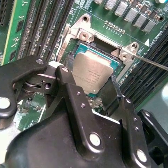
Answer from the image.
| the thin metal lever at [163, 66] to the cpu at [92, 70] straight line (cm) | 7 |
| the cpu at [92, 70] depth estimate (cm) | 15 |
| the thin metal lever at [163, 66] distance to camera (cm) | 10 |
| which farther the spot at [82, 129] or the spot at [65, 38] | spot at [65, 38] |
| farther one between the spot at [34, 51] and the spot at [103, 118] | spot at [34, 51] |
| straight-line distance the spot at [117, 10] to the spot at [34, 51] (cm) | 9 |
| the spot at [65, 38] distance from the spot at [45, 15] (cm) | 3 |
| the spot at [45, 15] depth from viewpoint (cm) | 12 |
